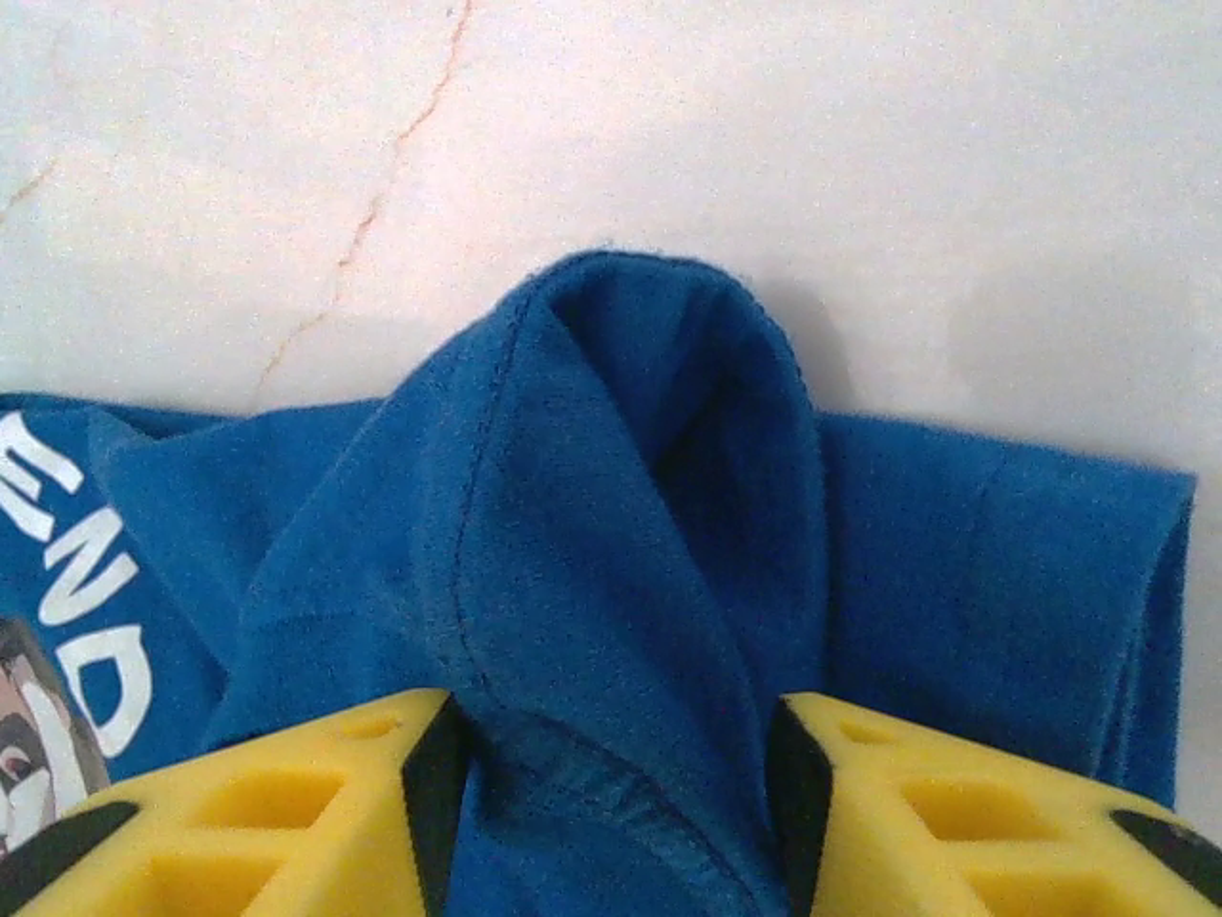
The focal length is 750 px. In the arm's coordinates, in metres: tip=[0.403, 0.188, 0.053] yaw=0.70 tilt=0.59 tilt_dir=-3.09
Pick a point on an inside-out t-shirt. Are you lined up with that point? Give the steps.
Inside-out t-shirt: pixel (631, 535)
Going straight down, the gripper lands at: (618, 727)
Error right in the image ≈ 0.005 m
Error up in the image ≈ 0.026 m
Image right, in the arm's axes = (cos(yaw), sin(yaw)) = (cos(0.70), sin(0.70)) = (0.765, 0.644)
Image up, in the arm's axes = (-sin(yaw), cos(yaw)) = (-0.644, 0.765)
Move = error right × image right + error up × image up = 0.005 × (0.765, 0.644) + 0.026 × (-0.644, 0.765) = (-0.013, 0.023) m
New position = tip + move = (0.403, 0.188) + (-0.013, 0.023) = (0.390, 0.211) m
Distance to move = √((-0.013)² + 0.023²) = 0.026 m
Lined up (within 0.02 m)? 0.026 ≥ 0.02, so no
